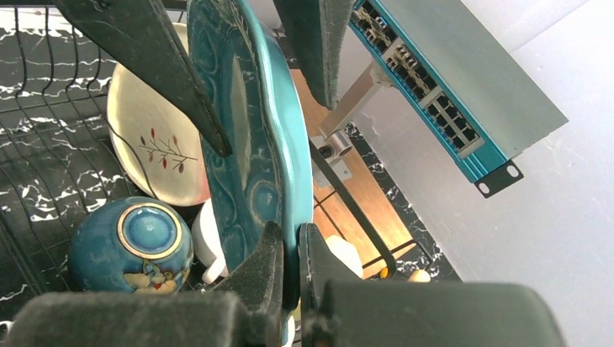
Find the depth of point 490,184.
about 35.4 cm
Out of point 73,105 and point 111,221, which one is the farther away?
point 73,105
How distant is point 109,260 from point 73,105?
about 25.0 cm
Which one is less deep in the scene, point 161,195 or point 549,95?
point 161,195
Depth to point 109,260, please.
about 32.3 cm
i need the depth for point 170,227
about 36.1 cm
